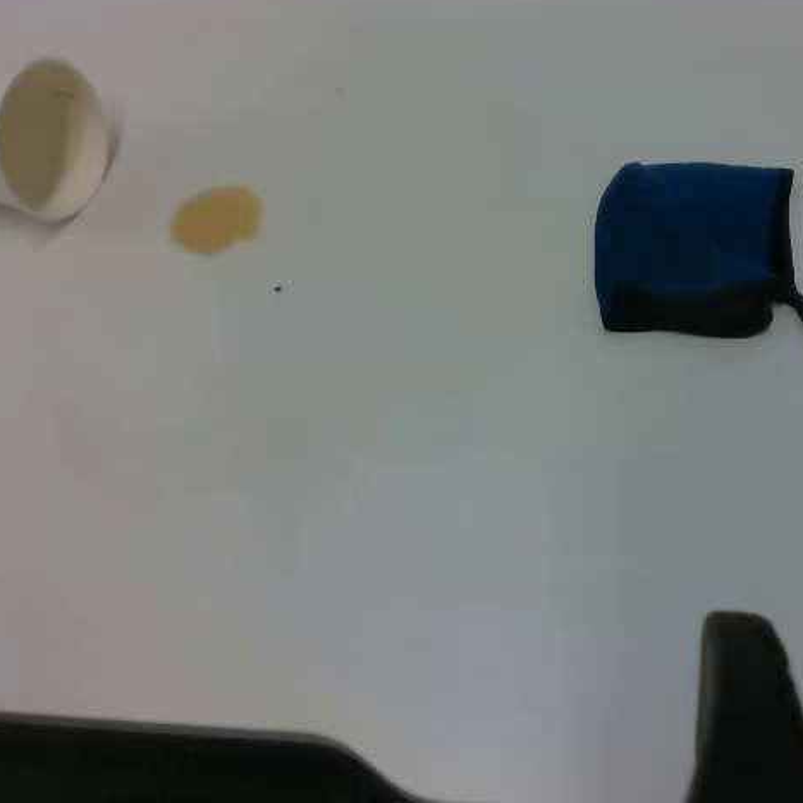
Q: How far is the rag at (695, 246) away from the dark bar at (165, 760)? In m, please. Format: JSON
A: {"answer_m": 0.384}
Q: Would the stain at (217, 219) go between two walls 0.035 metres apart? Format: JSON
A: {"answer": false}
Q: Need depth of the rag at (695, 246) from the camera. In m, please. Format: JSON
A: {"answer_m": 0.609}
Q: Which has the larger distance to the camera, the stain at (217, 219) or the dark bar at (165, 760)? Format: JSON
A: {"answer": "stain"}
